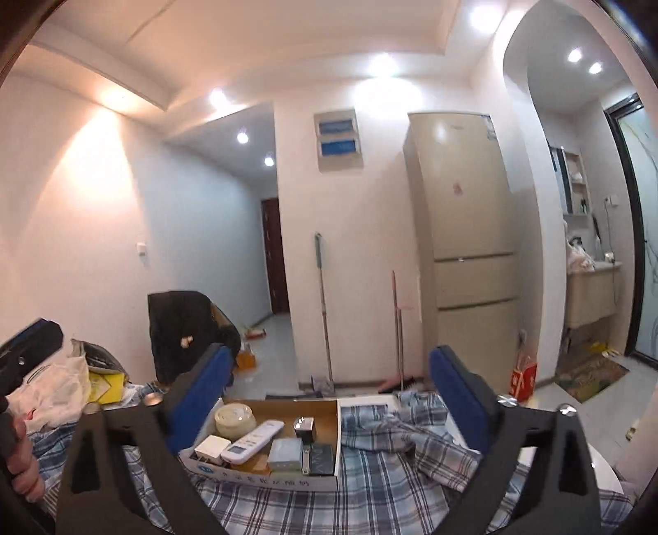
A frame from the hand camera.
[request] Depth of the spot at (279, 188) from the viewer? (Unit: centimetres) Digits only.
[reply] 179.1
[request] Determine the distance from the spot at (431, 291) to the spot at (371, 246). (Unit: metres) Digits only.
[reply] 0.555
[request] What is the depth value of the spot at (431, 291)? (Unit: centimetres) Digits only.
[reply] 132.1
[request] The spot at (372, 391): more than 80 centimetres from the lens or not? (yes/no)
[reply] Yes
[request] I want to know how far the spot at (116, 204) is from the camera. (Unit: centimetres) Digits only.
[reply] 143.7
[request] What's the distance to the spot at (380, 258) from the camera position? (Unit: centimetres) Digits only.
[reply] 170.4
